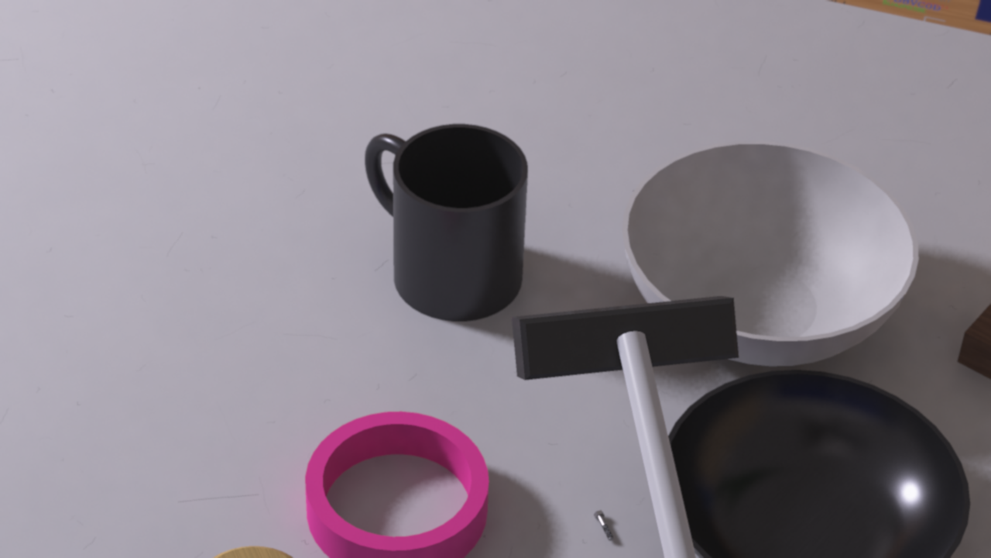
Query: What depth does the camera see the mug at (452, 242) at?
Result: Estimated at 46.4 inches.
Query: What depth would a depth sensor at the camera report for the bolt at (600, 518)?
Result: I'd say 43.9 inches.
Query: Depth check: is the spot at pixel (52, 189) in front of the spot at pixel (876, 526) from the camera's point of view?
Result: No
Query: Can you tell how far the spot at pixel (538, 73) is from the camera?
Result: Somewhere near 54.6 inches.
